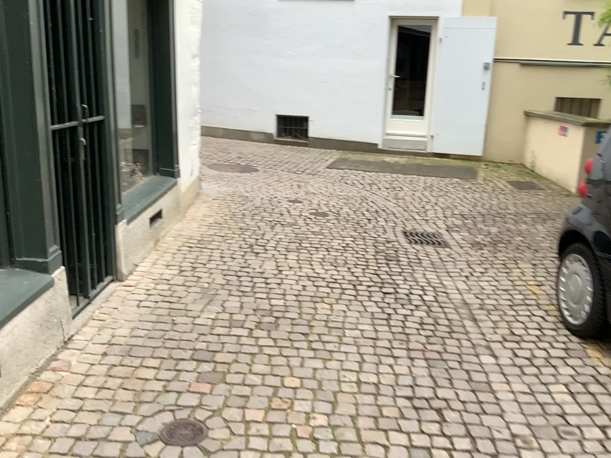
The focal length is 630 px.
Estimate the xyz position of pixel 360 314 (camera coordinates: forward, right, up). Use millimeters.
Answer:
(4040, 354, -555)

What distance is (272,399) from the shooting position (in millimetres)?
2883

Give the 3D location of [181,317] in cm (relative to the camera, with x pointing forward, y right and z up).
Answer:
(374, -74, -53)

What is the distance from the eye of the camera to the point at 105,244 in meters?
3.83

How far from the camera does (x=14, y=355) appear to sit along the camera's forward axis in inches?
104

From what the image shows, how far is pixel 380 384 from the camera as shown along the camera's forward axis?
311cm

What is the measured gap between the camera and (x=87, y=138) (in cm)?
356

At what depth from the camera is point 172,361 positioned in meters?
3.18

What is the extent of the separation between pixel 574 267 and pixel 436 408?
1.42 metres

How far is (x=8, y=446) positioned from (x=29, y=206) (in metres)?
1.11

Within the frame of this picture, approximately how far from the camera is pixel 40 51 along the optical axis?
2872mm

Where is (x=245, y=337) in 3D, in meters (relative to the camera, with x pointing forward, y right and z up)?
(3.54, -0.34, -0.62)

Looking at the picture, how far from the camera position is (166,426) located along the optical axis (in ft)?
8.56

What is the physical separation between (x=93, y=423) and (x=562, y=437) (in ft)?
6.62

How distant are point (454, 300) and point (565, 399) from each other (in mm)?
1440

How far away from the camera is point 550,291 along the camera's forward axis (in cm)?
465

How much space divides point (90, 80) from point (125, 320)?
1.37m

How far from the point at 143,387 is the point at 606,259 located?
2.58 m
